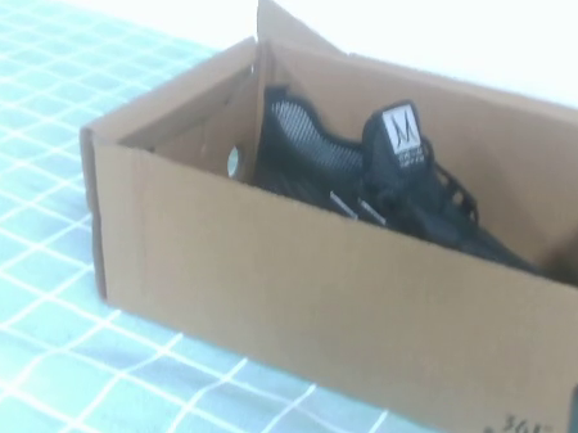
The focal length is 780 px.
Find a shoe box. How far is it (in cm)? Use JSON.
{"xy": [475, 348], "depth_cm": 45.5}
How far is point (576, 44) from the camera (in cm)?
71.5
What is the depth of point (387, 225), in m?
0.53
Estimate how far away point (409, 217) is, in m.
0.52
